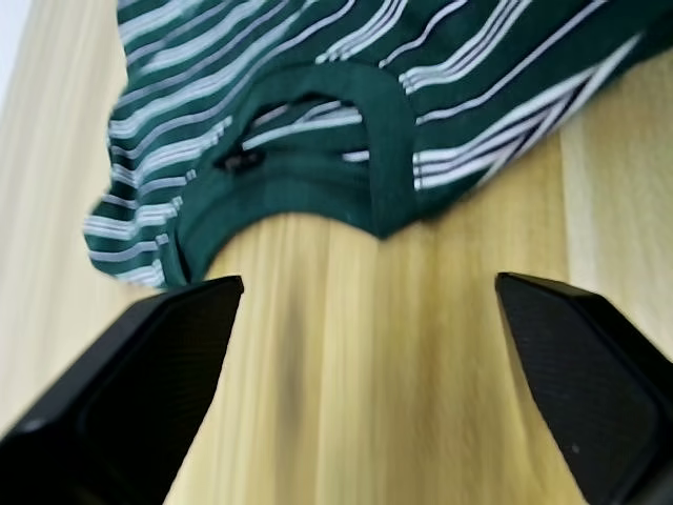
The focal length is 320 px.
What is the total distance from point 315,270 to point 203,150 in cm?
10.6

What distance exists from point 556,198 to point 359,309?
0.269 ft

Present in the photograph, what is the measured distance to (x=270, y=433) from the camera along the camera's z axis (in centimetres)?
14.8

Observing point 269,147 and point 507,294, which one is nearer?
point 507,294

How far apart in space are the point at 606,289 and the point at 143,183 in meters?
0.247

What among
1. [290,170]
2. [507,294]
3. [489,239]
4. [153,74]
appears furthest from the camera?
[153,74]

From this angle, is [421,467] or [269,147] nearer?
[421,467]

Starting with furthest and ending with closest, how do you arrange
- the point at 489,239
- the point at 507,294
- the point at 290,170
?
1. the point at 290,170
2. the point at 489,239
3. the point at 507,294

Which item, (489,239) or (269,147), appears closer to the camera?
(489,239)

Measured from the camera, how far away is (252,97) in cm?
16.7

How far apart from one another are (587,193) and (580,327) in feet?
0.217

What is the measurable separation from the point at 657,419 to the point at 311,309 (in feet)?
0.377

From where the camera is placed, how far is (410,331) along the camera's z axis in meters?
0.124

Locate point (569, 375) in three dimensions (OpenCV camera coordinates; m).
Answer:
(0.047, 0.022, 0.067)

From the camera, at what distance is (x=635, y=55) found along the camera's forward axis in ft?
0.328

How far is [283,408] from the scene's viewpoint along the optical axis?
146mm

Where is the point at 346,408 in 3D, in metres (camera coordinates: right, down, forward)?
(0.001, 0.057, 0.131)

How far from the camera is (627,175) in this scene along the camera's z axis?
0.102 meters

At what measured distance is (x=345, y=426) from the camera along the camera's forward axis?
131 millimetres

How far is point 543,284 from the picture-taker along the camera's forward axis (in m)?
0.077

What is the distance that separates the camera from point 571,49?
4.13 inches

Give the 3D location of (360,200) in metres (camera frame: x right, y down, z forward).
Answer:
(0.007, -0.030, 0.138)

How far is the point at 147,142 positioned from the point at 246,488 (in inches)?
8.49
